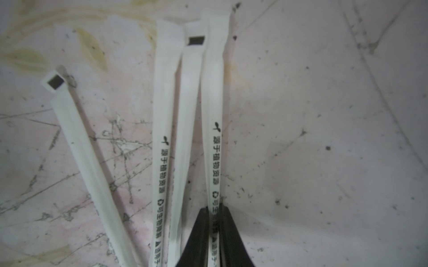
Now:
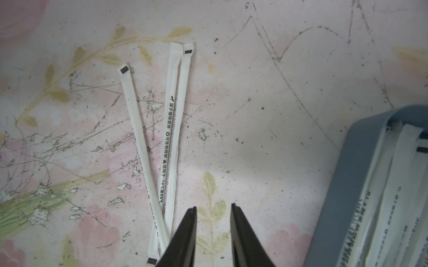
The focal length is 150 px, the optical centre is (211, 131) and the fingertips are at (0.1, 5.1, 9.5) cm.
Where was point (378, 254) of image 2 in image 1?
out of view
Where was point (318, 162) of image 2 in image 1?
[418, 236]
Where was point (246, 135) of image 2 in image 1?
[294, 195]
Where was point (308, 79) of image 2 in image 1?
[426, 91]
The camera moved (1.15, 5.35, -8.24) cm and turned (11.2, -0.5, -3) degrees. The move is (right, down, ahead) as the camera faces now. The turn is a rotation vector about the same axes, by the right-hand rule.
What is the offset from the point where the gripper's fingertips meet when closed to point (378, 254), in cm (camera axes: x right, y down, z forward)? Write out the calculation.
In image 1: out of view, so can't triangulate
Depth by eye: about 14.1 cm
Right of the camera: about 15.7 cm
Down from the camera: about 10.8 cm
Offset = (right, down, depth) - fingertips = (15.7, 10.8, 14.1) - (0.1, 5.1, 9.5) = (15.6, 5.7, 4.6) cm
Would closing now pinch that exact spot? no
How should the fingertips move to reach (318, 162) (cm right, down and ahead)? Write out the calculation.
In image 1: (418, 236)
Lens distortion: small
Corrected for the turn = (418, 236) rotated by (-11.2, 0.5, 3) degrees = (455, 304)
Shift in y = 304 - 162 = 142 px
Pixels from centre = 304 - 131 = 173 px
Depth = (focal length * move down - pixels from centre * move ahead) / shift = (150 * 5.35 - 173 * (-8.24)) / 142 = (802.5 - (-1425.52)) / 142 = 2228.02 / 142 = 15.7 cm
Right of the camera: about 11.1 cm
Down from the camera: about 3.1 cm
Offset = (right, down, depth) - fingertips = (11.1, 3.1, 15.7) - (0.1, 5.1, 9.5) = (11.0, -2.0, 6.2) cm
Would closing now pinch that exact spot? no
